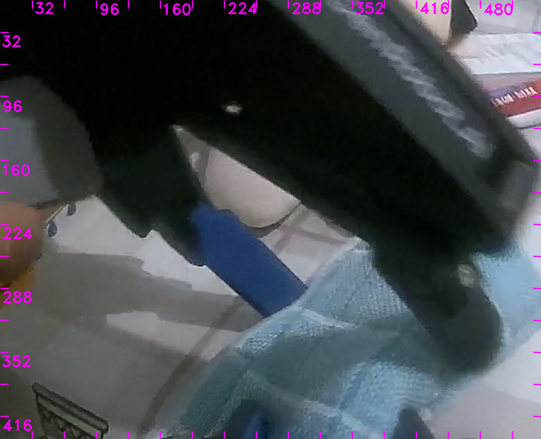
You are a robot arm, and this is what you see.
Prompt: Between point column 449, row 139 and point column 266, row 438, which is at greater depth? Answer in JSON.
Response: {"value": "point column 266, row 438"}

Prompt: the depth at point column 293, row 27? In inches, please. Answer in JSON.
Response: {"value_in": 2.7}

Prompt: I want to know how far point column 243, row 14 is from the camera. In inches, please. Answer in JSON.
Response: {"value_in": 2.8}

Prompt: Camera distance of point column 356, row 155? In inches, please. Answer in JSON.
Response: {"value_in": 3.2}

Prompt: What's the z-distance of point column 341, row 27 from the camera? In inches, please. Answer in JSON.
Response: {"value_in": 2.8}

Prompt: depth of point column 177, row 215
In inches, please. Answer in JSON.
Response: {"value_in": 6.6}

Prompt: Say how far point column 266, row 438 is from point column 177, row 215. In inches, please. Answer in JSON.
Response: {"value_in": 2.9}

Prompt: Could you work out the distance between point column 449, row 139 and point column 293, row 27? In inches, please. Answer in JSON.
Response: {"value_in": 1.1}

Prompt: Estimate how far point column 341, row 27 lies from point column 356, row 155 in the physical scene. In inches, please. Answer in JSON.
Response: {"value_in": 0.8}

